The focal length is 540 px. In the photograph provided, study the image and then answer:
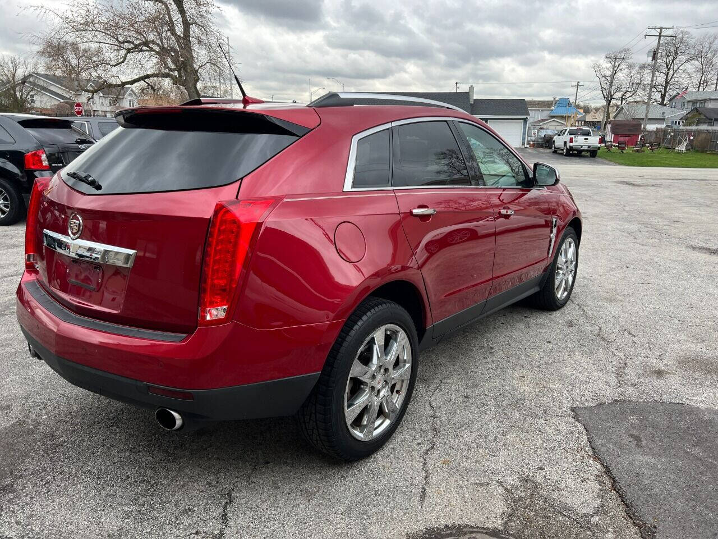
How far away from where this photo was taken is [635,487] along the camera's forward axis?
2449 millimetres

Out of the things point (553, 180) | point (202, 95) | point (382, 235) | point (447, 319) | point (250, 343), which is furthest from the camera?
point (202, 95)

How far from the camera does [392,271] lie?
255 cm

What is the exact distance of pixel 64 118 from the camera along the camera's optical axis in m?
9.13

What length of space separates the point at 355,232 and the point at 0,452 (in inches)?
81.2

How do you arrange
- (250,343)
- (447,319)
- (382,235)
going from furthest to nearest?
(447,319)
(382,235)
(250,343)

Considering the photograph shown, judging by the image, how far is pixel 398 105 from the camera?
3049 millimetres

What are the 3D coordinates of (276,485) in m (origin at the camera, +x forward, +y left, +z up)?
(2.45, 0.38, -0.98)

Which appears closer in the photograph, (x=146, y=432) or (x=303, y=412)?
(x=303, y=412)

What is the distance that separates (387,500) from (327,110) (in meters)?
1.83

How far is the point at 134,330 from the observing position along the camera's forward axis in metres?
2.19

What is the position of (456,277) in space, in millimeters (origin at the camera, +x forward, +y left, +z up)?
(3156, -573, -44)

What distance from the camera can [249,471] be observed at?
2555 mm

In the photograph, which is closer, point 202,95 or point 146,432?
point 146,432

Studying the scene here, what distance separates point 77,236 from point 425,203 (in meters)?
1.67

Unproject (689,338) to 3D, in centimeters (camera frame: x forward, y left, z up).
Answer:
(429, -263, -55)

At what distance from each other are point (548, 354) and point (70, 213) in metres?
3.22

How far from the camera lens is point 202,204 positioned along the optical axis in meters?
2.08

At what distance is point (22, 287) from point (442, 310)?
2.23m

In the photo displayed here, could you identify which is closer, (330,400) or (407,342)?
(330,400)

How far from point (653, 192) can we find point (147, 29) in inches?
910

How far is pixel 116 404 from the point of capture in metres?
3.14

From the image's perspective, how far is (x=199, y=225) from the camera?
6.73ft
